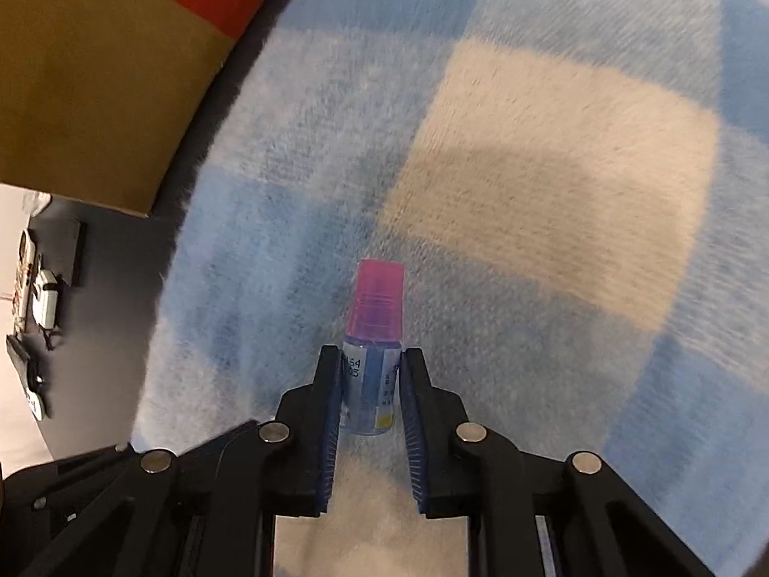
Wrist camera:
Quick one: the pink cap @ <377, 309> narrower than 3.3 cm?
yes
Suppose the fingers open to 3 cm. Is the bottle @ <373, 343> narrow enough to slip between them?
yes
